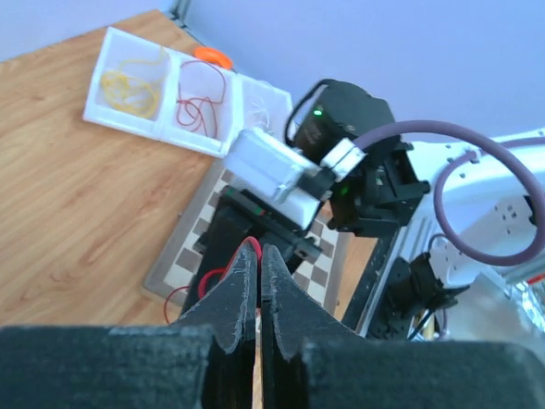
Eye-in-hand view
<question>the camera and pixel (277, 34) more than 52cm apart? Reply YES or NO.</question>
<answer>YES</answer>
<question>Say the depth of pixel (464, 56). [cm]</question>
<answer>76.0cm</answer>
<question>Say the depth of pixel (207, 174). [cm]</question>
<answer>68.2cm</answer>
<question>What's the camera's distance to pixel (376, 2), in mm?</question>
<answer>774mm</answer>
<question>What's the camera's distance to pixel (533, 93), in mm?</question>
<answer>746mm</answer>
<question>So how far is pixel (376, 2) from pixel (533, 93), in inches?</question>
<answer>13.4in</answer>
